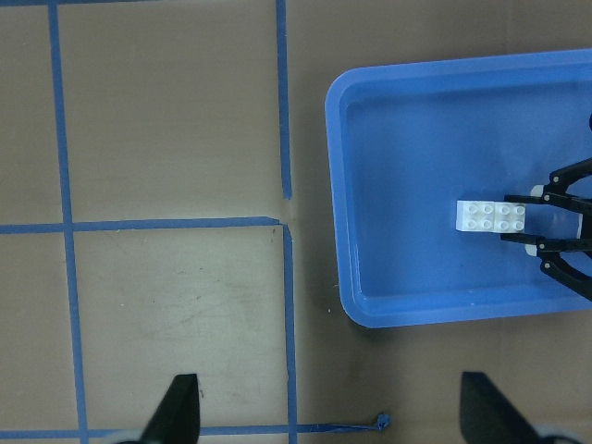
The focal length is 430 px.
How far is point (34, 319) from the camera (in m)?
0.486
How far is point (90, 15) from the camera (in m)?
0.454
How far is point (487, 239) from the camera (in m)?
0.472
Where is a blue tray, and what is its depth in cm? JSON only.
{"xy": [426, 136], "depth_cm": 46.2}
